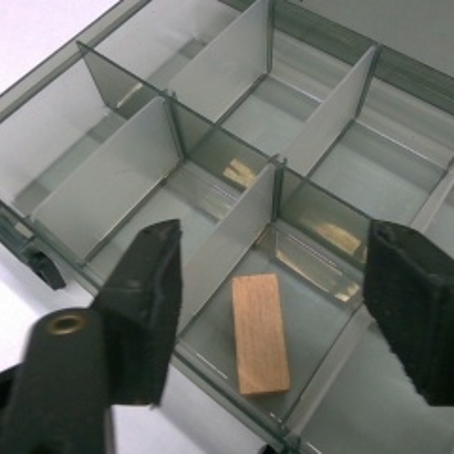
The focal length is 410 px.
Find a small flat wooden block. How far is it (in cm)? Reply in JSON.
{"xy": [261, 333], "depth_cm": 12.5}
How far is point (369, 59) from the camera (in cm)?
15.0
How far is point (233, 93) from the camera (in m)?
0.19
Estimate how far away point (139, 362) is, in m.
0.07
